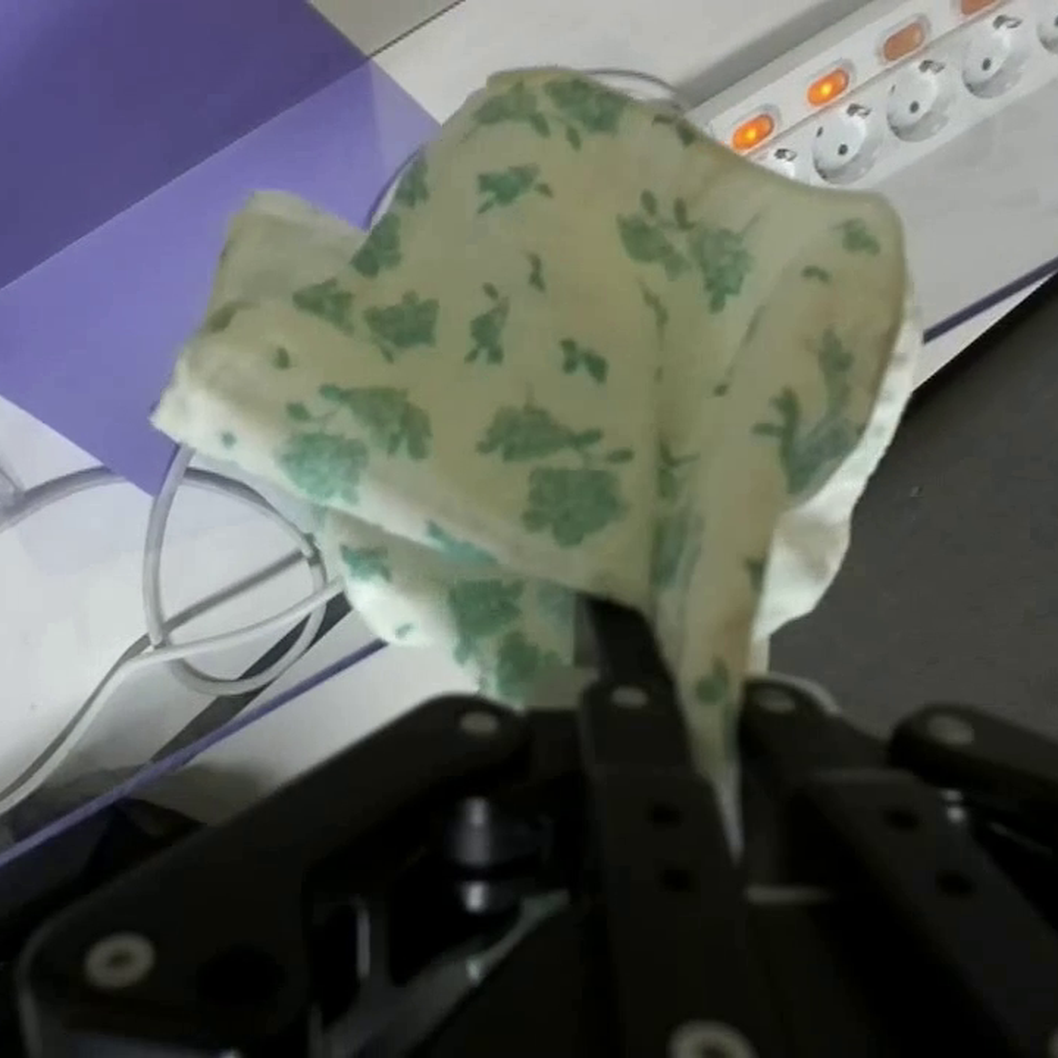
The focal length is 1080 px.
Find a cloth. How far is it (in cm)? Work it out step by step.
Location: (563, 379)
Endpoints: (432, 645), (653, 106)
Size in pixels = √((653 - 432)² + (645 - 106)²) = 583 px
Real size ≈ 9.5 cm
Distance = focal length · real size / size in pixels = 1080 · 9.5 / 583 = 17.6 cm
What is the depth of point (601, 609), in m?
0.156
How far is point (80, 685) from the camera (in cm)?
68.0
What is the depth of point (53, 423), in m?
0.593
